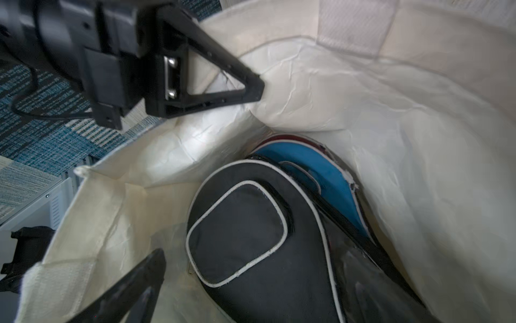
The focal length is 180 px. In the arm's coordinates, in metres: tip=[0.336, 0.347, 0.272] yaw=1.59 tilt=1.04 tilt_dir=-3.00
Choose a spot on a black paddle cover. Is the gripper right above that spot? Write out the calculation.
Black paddle cover: at (251, 229)
Going straight down, the gripper lands at: (281, 273)
Offset right in the picture ≈ -0.032 m
Offset up in the picture ≈ 0.044 m
Picture right, in the arm's axes = (cos(yaw), sin(yaw)) = (cos(1.59), sin(1.59)) = (-0.019, 1.000)
Picture up, in the arm's axes = (-sin(yaw), cos(yaw)) = (-1.000, -0.019)
Move = offset right * picture right + offset up * picture up = -0.032 * (-0.019, 1.000) + 0.044 * (-1.000, -0.019) = (-0.043, -0.033) m
Goal = tip + move = (0.336, 0.347) + (-0.043, -0.033) = (0.293, 0.314) m
Length of the move = sqrt((-0.043)^2 + (-0.033)^2) = 0.054 m
Lined up (within 0.02 m)? 0.054 >= 0.02, so no
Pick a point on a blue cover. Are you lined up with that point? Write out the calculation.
Blue cover: at (320, 168)
Going straight down, the gripper lands at: (281, 273)
Offset right in the picture ≈ 0.062 m
Offset up in the picture ≈ 0.113 m
Picture right, in the arm's axes = (cos(yaw), sin(yaw)) = (cos(1.59), sin(1.59)) = (-0.019, 1.000)
Picture up, in the arm's axes = (-sin(yaw), cos(yaw)) = (-1.000, -0.019)
Move = offset right * picture right + offset up * picture up = 0.062 * (-0.019, 1.000) + 0.113 * (-1.000, -0.019) = (-0.114, 0.060) m
Goal = tip + move = (0.336, 0.347) + (-0.114, 0.060) = (0.222, 0.407) m
Length of the move = sqrt((-0.114)^2 + 0.060^2) = 0.129 m
Lined up (within 0.02 m)? 0.129 >= 0.02, so no
